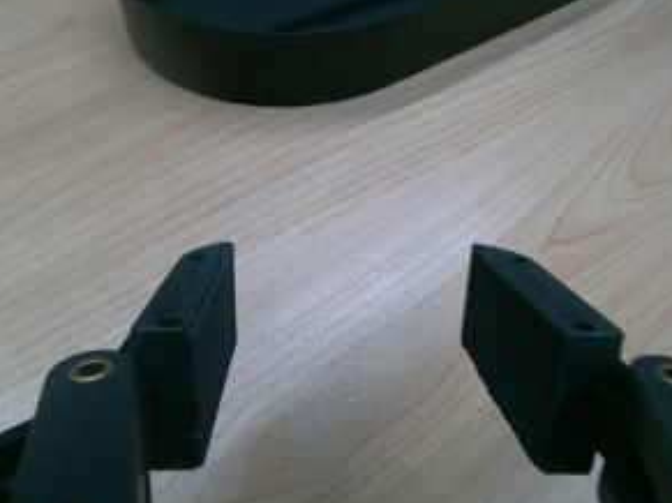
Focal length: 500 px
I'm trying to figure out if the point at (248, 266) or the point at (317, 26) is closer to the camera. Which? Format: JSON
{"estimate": "point at (248, 266)"}
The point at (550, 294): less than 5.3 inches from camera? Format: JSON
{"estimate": true}
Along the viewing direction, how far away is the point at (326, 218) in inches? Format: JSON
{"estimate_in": 6.5}
